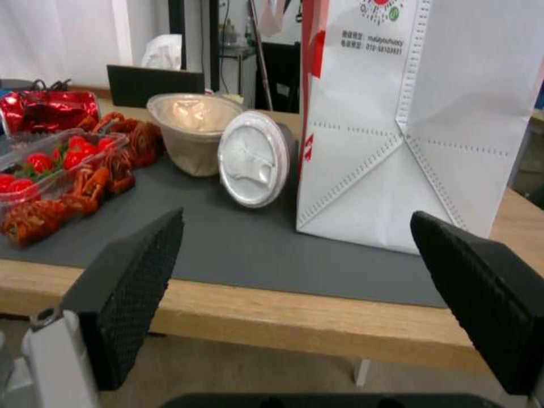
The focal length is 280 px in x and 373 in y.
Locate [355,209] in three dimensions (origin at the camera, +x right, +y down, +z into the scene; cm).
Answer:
(9.1, 0.3, 30.5)

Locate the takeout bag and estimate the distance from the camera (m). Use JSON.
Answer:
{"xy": [408, 119], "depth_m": 0.269}

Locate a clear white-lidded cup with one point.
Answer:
(255, 158)

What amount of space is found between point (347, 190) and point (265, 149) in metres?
0.099

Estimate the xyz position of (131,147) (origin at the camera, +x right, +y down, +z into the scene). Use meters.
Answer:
(-0.228, -0.071, 0.438)

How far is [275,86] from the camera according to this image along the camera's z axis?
2789 millimetres

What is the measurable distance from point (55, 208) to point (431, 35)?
38.1 centimetres

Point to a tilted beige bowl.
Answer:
(193,130)

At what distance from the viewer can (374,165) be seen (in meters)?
0.287

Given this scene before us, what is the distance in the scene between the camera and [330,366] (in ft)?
3.647

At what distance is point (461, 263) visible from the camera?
89 millimetres

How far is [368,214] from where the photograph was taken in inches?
11.95

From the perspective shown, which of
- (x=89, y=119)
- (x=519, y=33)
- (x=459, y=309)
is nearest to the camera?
(x=459, y=309)

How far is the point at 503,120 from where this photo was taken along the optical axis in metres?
0.244

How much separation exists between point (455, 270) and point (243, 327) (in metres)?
0.163

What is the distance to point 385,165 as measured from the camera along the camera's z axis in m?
0.286

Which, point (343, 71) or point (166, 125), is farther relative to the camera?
point (166, 125)

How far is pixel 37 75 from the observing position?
32.52 inches

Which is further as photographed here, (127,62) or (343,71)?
(127,62)

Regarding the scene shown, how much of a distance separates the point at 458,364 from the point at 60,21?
3.398 ft
